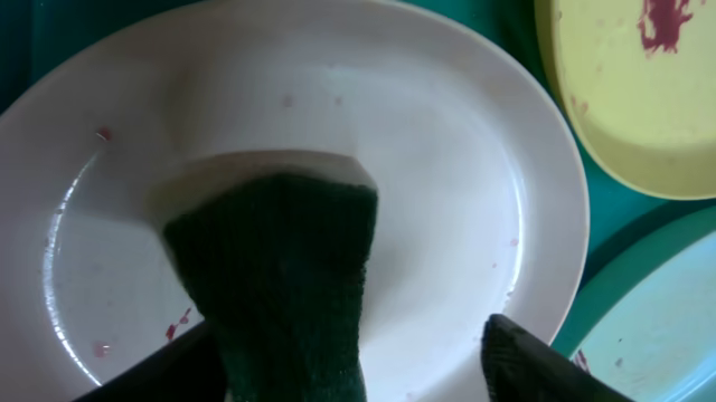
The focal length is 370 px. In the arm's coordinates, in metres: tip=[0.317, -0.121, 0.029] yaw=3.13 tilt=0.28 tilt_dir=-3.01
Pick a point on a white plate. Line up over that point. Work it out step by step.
White plate: pixel (361, 79)
Spot straight below the gripper: (355, 330)
Gap right in the picture ≈ 0.009 m
Gap up in the picture ≈ 0.059 m
Picture right, in the arm's axes = (cos(yaw), sin(yaw)) = (cos(3.13), sin(3.13)) = (-1.000, 0.012)
Picture up, in the arm's axes = (-sin(yaw), cos(yaw)) = (-0.012, -1.000)
Move = gap right × picture right + gap up × picture up = 0.009 × (-1.000, 0.012) + 0.059 × (-0.012, -1.000) = (-0.010, -0.059) m
New position = tip + move = (0.317, -0.121) + (-0.010, -0.059) = (0.307, -0.180) m
Distance to move = √((-0.010)² + (-0.059)²) = 0.060 m
Lined up already (within 0.02 m)? 0.060 ≥ 0.02, so no
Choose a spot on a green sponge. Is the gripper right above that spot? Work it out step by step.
Green sponge: pixel (270, 246)
Spot straight below the gripper: (355, 330)
Gap right in the picture ≈ -0.019 m
Gap up in the picture ≈ 0.028 m
Picture right, in the arm's axes = (cos(yaw), sin(yaw)) = (cos(3.13), sin(3.13)) = (-1.000, 0.012)
Picture up, in the arm's axes = (-sin(yaw), cos(yaw)) = (-0.012, -1.000)
Move = gap right × picture right + gap up × picture up = -0.019 × (-1.000, 0.012) + 0.028 × (-0.012, -1.000) = (0.019, -0.028) m
New position = tip + move = (0.317, -0.121) + (0.019, -0.028) = (0.336, -0.149) m
Distance to move = √(0.019² + (-0.028)²) = 0.034 m
Lined up (within 0.02 m)? 0.034 ≥ 0.02, so no
